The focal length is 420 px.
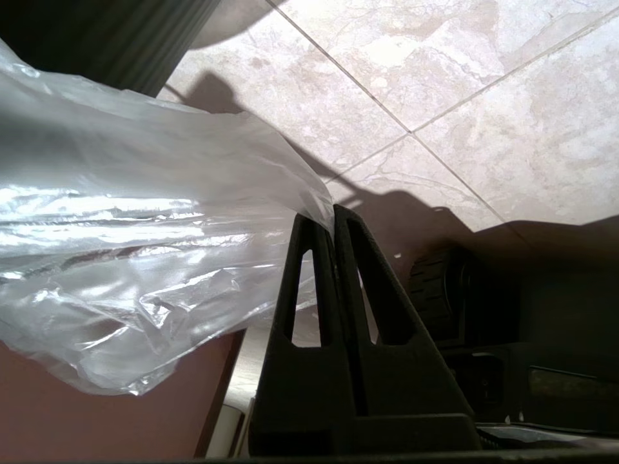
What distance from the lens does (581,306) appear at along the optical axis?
495 mm

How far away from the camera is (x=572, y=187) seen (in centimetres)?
46.4

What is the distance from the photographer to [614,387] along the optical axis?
386 mm

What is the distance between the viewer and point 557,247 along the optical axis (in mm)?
551

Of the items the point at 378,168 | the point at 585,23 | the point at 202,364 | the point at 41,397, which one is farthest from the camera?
the point at 202,364

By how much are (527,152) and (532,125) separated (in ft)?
0.117

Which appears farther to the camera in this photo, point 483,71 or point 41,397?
point 41,397

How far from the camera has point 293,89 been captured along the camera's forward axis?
44.0cm

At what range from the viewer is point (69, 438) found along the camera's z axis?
68.7cm

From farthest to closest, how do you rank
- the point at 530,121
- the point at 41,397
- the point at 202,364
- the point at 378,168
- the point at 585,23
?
the point at 202,364 → the point at 41,397 → the point at 378,168 → the point at 530,121 → the point at 585,23

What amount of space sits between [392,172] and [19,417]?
0.692 meters

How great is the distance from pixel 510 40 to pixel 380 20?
0.110 m

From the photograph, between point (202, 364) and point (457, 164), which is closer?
point (457, 164)

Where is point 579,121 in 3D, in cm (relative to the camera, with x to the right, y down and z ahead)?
(25.4, -10.4, 39.6)

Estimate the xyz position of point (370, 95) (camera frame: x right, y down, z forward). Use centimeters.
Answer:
(6.2, -13.9, 42.7)

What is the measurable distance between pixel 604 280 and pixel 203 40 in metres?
0.542

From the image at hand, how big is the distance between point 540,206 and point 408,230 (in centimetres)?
16.8

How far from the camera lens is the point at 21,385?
0.665 m

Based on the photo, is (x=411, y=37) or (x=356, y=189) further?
(x=356, y=189)

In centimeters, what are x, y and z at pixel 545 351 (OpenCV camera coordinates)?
(23.1, 11.7, 41.0)

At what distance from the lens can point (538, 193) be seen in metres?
0.482

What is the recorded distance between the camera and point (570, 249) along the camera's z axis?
550 mm

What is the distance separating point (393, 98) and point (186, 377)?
0.687 m
